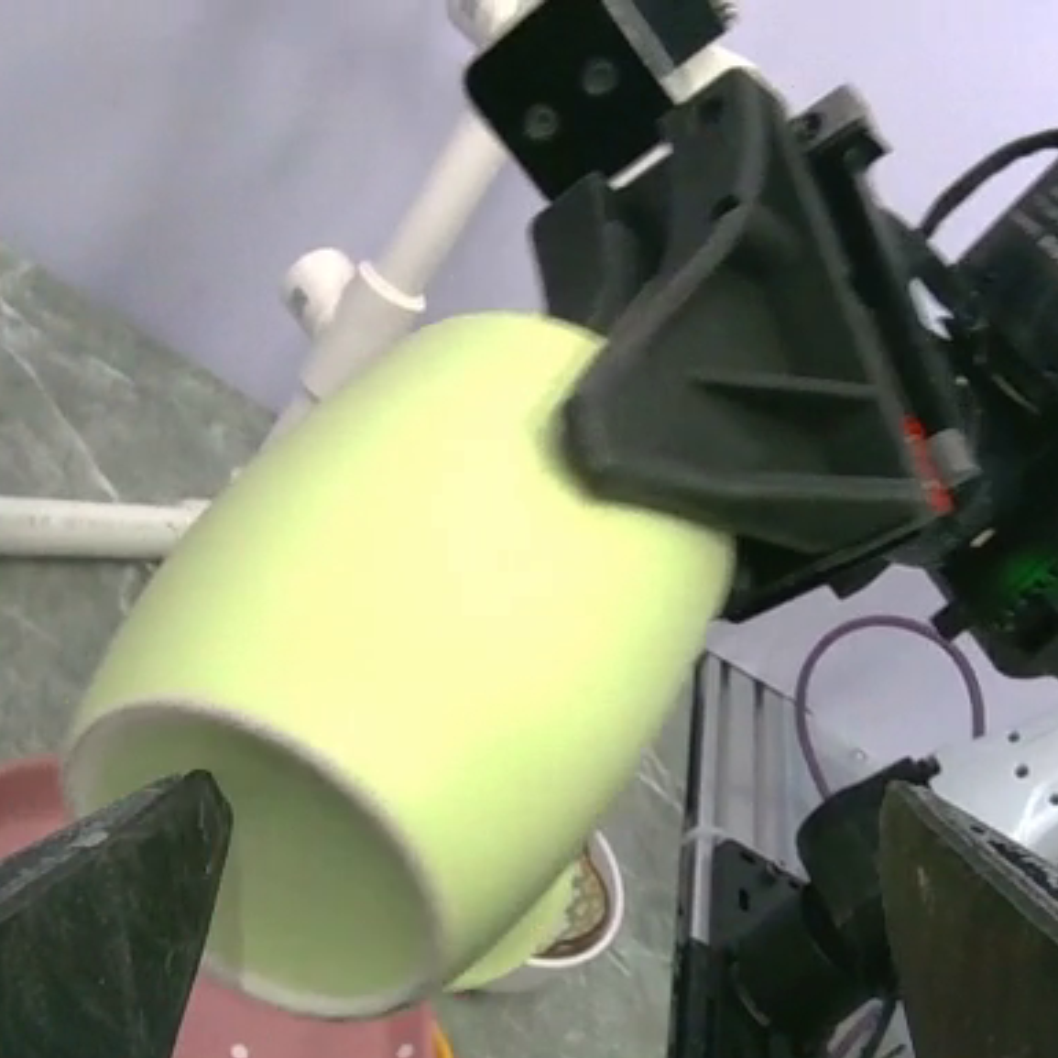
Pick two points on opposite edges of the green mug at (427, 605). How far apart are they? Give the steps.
True span: about 11.0 cm
Endpoints: (231, 982), (572, 329)
Span in the image = sqrt((572 - 231)^2 + (982 - 329)^2) = 737 px
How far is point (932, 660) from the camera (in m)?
0.83
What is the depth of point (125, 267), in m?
0.72
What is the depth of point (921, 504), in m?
0.22
